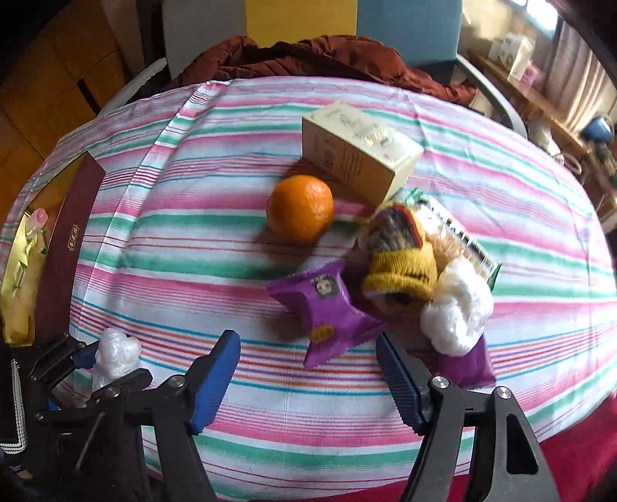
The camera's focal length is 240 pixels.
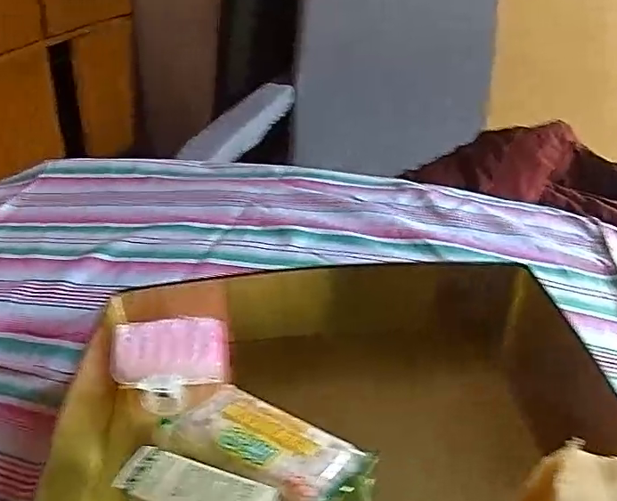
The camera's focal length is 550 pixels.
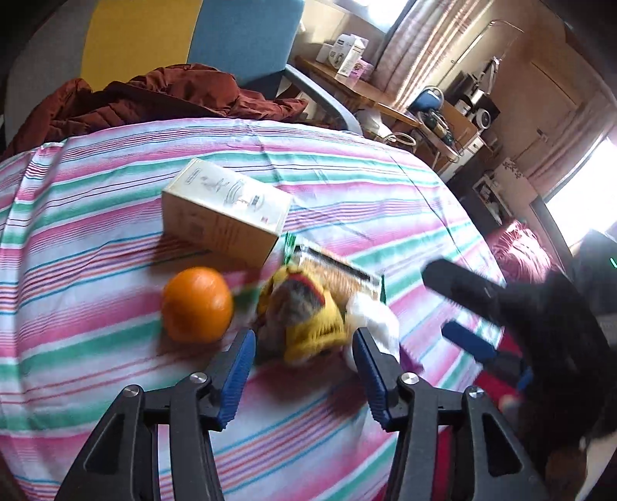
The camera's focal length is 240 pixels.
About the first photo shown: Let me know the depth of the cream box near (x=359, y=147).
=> 16.3 centimeters
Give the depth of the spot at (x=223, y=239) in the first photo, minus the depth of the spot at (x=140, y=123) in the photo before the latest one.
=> -125.7 centimeters
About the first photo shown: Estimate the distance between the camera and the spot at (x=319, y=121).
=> 17.6 centimeters
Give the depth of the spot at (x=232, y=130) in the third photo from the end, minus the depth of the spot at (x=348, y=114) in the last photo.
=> -33.2 centimeters
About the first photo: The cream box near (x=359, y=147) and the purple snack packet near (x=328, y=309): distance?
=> 12.4 centimeters
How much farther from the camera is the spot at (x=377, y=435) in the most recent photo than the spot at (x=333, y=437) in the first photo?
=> 2.9 centimeters
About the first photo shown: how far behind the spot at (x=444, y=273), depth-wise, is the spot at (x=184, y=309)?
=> 2.7 centimeters
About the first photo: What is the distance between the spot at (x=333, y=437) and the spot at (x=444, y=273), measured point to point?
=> 13.5 centimeters
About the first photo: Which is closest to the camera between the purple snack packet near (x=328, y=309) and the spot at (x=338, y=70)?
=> the purple snack packet near (x=328, y=309)
